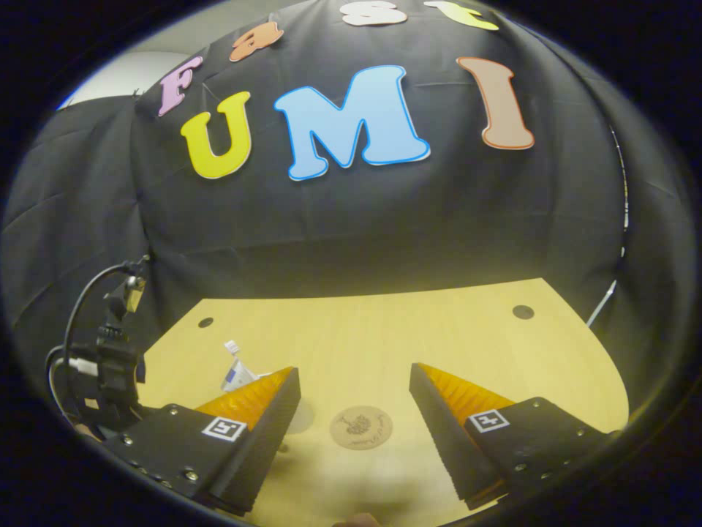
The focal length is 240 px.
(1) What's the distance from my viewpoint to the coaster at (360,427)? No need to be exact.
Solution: roughly 27 cm
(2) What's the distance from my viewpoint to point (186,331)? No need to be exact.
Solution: roughly 57 cm
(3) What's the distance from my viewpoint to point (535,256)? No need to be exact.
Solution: roughly 50 cm
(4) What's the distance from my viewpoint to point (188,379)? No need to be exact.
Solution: roughly 37 cm
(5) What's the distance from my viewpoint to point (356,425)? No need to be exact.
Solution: roughly 28 cm
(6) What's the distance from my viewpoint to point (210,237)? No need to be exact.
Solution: roughly 71 cm
